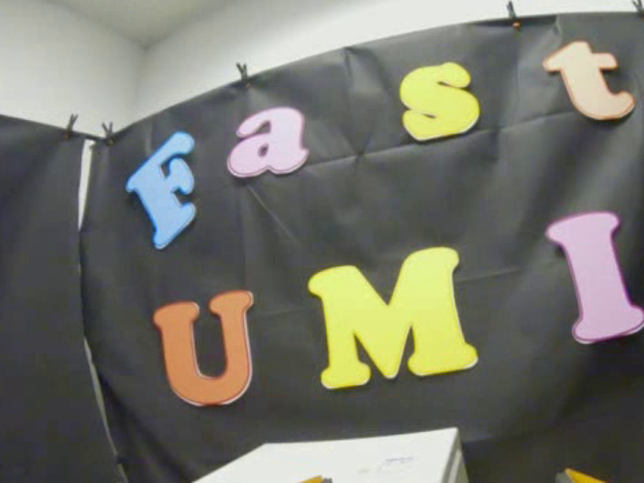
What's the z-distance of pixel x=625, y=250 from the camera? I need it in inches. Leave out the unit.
30.6
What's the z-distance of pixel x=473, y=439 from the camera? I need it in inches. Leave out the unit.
31.5
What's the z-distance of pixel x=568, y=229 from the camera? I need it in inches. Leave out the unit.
33.2
